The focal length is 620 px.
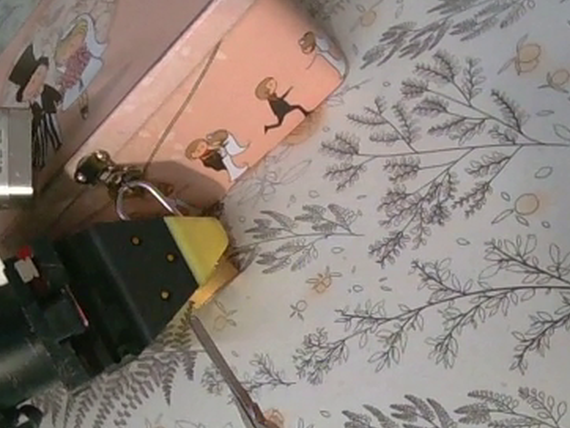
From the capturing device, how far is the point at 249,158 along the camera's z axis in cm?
33.8

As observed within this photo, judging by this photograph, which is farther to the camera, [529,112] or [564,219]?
[529,112]

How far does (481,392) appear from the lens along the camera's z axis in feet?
0.713

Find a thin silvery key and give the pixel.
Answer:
(232, 387)

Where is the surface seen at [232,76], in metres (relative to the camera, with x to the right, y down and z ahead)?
(-0.025, -0.065, 0.295)

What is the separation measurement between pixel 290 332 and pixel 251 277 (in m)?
0.043

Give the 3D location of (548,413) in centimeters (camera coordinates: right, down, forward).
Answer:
(8.8, 6.6, 20.0)

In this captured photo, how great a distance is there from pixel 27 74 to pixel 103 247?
165mm

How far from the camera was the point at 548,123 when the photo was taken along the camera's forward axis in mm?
244

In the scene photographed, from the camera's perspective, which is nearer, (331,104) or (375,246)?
(375,246)

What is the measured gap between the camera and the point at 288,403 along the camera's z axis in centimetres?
26.8

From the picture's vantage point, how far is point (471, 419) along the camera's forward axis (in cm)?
21.5

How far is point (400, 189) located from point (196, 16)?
11.7 cm

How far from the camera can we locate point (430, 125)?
0.280m

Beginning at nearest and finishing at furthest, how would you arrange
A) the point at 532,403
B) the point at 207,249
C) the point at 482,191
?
the point at 532,403 → the point at 482,191 → the point at 207,249

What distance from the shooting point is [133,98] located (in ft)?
0.933

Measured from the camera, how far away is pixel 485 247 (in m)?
0.239

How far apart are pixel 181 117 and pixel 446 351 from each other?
16.4 cm
